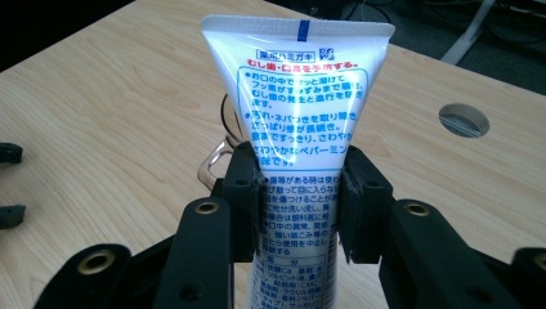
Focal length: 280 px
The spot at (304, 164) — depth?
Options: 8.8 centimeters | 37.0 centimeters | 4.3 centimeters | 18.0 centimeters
8.8 centimeters
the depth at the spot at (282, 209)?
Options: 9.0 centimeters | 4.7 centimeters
9.0 centimeters
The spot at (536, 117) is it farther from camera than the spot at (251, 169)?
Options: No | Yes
Yes
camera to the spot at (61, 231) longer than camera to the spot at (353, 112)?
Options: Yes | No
Yes
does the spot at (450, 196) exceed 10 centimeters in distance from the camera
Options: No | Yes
Yes
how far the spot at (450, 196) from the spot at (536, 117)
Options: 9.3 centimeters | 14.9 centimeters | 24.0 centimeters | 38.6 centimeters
14.9 centimeters
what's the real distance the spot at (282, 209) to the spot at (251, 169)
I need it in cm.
1.7 centimeters.
